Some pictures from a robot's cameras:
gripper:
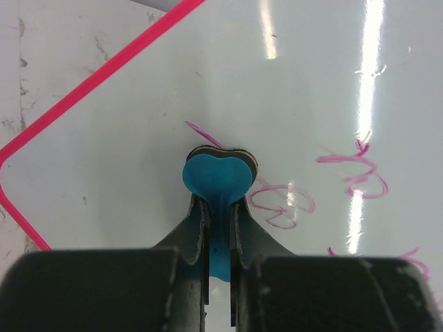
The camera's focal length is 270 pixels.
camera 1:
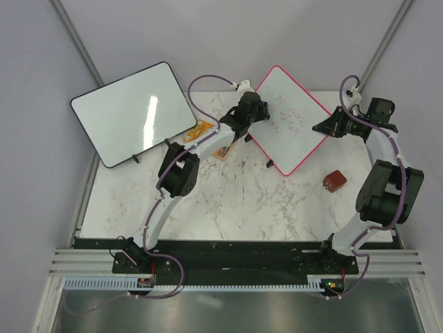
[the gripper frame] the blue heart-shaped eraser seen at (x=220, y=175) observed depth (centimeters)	12.2
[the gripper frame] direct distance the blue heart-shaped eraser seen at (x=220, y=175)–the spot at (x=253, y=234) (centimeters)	3.6
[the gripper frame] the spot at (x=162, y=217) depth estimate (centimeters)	17.1
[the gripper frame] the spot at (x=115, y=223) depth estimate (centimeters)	16.8
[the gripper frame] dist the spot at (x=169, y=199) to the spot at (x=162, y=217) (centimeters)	1.3
